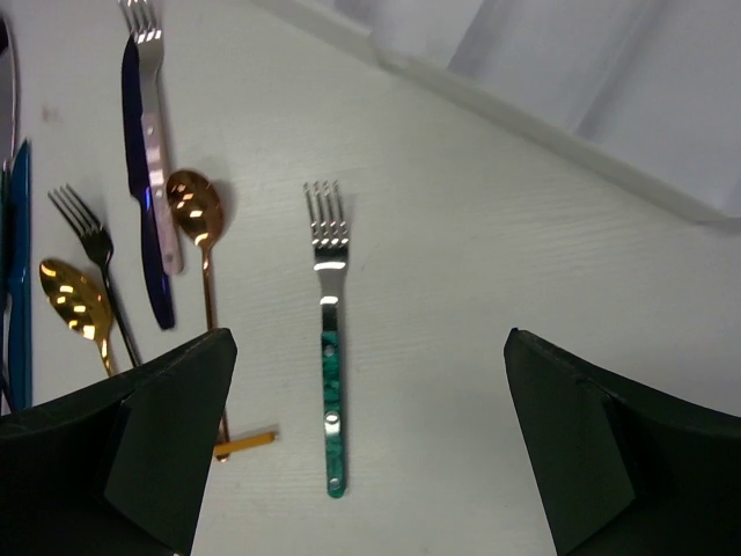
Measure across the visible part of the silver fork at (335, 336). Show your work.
True size ≈ 19.6 cm
Edge pixels: (324, 182), (346, 470)
Size in the image = √((346 - 324)² + (470 - 182)²) = 289 px
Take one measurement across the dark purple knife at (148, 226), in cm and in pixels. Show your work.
True size ≈ 20.4 cm
Edge pixels: (124, 51), (162, 327)
Size in the image = √((162 - 124)² + (327 - 51)²) = 279 px
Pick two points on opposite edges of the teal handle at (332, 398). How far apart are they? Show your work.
True size ≈ 11.4 cm
Edge pixels: (330, 331), (336, 497)
Size in the image = √((336 - 330)² + (497 - 331)²) = 166 px
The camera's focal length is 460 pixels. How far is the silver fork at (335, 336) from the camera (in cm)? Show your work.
Depth = focal length × true size / size in the image = 460 × 19.6 / 289 = 31.2 cm
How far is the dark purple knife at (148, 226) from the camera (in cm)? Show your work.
Depth = focal length × true size / size in the image = 460 × 20.4 / 279 = 33.6 cm
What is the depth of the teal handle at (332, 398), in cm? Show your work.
Depth = focal length × true size / size in the image = 460 × 11.4 / 166 = 31.6 cm
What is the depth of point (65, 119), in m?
0.343
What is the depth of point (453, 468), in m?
0.298
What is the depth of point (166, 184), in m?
0.307
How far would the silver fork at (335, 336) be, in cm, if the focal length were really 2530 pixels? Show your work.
Depth = focal length × true size / size in the image = 2530 × 19.6 / 289 = 171.6 cm
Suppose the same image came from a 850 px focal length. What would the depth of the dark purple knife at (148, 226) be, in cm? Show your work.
Depth = focal length × true size / size in the image = 850 × 20.4 / 279 = 62.2 cm
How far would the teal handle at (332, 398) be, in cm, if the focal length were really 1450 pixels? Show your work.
Depth = focal length × true size / size in the image = 1450 × 11.4 / 166 = 99.6 cm
